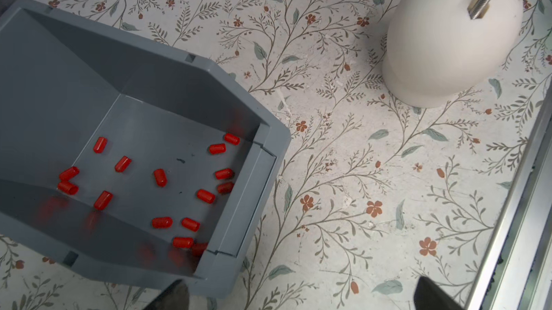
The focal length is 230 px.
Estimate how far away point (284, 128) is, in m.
0.22
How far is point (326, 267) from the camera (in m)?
0.24
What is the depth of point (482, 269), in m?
0.23
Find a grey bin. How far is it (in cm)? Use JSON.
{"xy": [70, 81], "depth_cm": 23.3}
